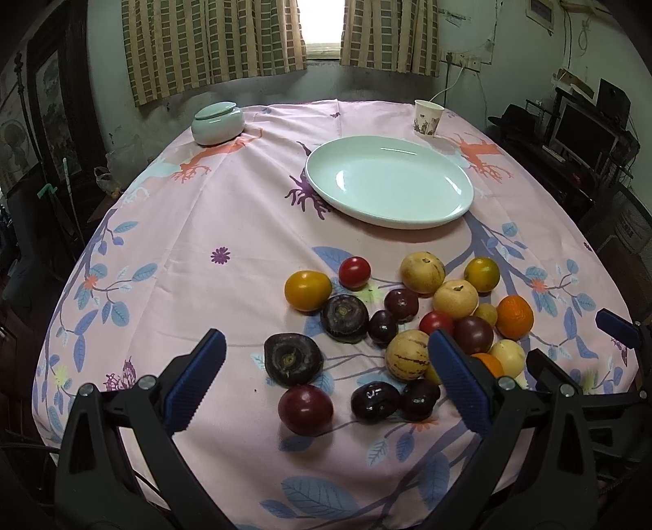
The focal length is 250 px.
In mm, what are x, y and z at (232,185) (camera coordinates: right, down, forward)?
(-154, -121, 381)

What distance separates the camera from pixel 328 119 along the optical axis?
577mm

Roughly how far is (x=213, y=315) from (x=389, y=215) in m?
0.24

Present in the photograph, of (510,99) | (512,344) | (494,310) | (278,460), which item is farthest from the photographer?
(510,99)

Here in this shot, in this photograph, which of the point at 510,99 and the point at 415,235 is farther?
the point at 510,99

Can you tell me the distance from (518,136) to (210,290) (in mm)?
1428

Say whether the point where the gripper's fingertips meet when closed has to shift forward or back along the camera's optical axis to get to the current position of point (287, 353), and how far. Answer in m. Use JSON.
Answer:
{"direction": "forward", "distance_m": 0.053}

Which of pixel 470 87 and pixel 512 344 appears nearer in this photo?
pixel 512 344

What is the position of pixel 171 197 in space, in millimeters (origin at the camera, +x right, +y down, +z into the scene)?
(-270, -107, 368)

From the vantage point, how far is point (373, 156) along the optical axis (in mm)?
418

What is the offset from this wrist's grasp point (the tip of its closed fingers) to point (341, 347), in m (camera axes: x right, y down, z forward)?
(0.013, 0.041, 0.074)

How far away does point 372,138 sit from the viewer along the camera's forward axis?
1.400 feet

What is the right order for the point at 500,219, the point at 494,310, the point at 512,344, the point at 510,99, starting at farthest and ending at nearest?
1. the point at 510,99
2. the point at 500,219
3. the point at 494,310
4. the point at 512,344

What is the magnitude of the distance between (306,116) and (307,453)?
693 mm

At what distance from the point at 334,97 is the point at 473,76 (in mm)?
794

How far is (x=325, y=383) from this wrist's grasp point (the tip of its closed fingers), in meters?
0.09

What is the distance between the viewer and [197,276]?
25.7cm

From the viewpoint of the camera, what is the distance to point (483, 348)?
168 millimetres

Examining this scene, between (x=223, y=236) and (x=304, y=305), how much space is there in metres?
0.16

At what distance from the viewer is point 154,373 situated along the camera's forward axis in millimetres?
175

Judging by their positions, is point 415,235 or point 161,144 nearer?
point 415,235

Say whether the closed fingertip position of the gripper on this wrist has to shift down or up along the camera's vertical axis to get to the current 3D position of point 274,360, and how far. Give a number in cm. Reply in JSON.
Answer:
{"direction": "down", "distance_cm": 4.4}

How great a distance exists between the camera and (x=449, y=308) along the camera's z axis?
20.2cm

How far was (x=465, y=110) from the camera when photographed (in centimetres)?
105.4

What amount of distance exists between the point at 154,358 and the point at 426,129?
0.65 m

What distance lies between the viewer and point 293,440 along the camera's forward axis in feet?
0.49

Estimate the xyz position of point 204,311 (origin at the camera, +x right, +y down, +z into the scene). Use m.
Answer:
(-0.123, 0.054, 0.229)
